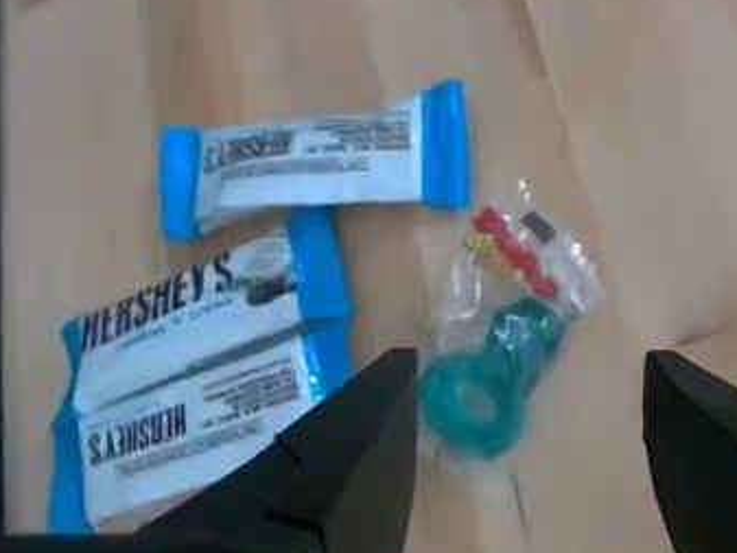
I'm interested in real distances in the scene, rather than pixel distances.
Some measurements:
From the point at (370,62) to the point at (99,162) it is 4 inches.
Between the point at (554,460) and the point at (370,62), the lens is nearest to the point at (554,460).
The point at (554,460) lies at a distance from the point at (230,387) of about 3 inches.
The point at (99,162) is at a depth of 10 inches.
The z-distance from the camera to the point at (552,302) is 7 inches.
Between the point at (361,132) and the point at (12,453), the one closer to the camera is the point at (361,132).
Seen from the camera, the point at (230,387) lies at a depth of 8 inches.
